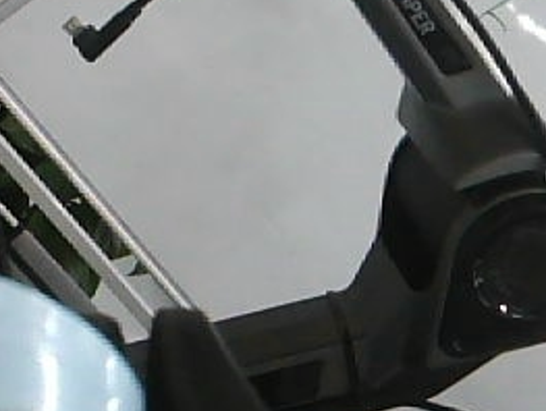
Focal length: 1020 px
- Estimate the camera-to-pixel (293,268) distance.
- 1.39 m
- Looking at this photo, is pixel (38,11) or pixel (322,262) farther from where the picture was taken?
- pixel (322,262)
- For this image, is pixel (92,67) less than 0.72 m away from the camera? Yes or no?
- no
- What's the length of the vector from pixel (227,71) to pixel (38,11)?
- 0.24 m
